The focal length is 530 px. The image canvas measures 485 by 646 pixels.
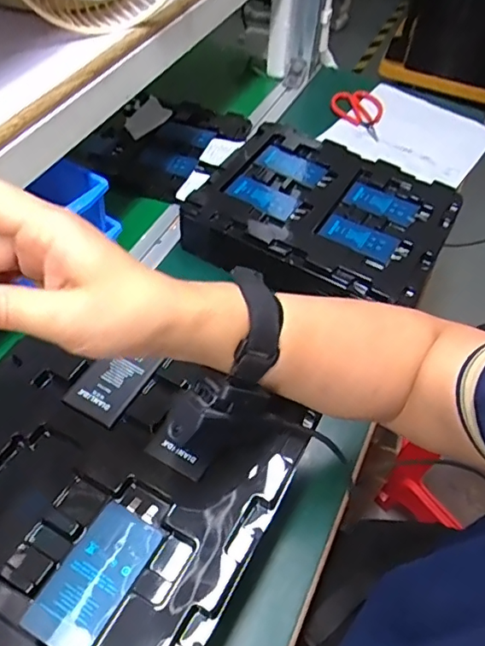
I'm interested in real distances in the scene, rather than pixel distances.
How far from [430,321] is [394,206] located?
0.29 m

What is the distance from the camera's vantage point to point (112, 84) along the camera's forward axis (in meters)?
0.51

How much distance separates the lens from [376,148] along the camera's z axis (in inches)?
32.47

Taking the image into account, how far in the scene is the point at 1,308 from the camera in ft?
0.83

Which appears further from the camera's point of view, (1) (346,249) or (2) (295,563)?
(1) (346,249)

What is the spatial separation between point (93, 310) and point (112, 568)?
162 mm

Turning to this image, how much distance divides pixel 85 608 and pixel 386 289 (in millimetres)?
401

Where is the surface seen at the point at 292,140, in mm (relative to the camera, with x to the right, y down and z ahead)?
(65, -238, 704)

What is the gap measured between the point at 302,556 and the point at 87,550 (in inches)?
7.80

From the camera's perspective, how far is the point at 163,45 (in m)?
0.54

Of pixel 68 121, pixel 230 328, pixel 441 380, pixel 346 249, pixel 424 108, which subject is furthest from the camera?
pixel 424 108

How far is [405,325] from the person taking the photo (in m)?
0.37

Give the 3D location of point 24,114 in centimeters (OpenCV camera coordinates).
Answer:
(-16.7, -15.9, 41.5)

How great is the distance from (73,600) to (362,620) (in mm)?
196

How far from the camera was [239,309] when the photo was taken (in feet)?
0.99

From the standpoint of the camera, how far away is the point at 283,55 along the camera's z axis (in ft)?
2.90

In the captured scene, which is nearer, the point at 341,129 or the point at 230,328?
the point at 230,328

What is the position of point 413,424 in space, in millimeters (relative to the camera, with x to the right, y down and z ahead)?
(122, 72, 374)

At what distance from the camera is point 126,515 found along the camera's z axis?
1.096 ft

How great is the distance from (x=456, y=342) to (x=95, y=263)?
25.2 centimetres

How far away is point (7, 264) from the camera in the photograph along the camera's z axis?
276 millimetres

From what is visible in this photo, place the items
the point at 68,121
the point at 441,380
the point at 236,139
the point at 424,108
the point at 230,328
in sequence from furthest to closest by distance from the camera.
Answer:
the point at 424,108 > the point at 236,139 > the point at 68,121 > the point at 441,380 > the point at 230,328

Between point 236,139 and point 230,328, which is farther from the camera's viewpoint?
point 236,139
